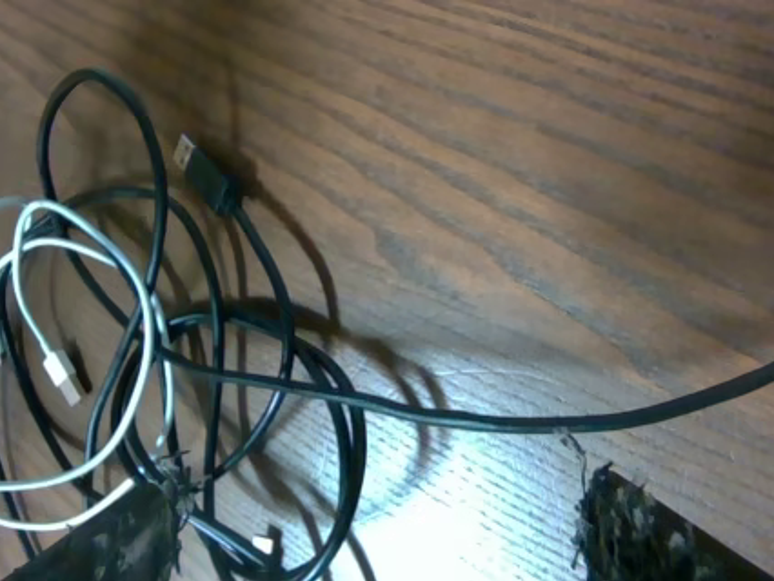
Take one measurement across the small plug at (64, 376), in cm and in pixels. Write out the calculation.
Physical span ≈ 2.7 cm
Opposite edges: (51, 353), (79, 402)
Apparent span = √((79 − 51)² + (402 − 353)²) = 56 px
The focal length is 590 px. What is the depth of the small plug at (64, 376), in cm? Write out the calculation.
Distance = focal length × physical span / apparent span = 590 × 2.7 / 56 = 28.4 cm
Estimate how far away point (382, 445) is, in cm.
21.9
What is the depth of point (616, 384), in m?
0.183
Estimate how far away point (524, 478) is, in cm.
19.7
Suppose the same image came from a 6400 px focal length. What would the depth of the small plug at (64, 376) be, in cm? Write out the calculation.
Distance = focal length × physical span / apparent span = 6400 × 2.7 / 56 = 308.6 cm
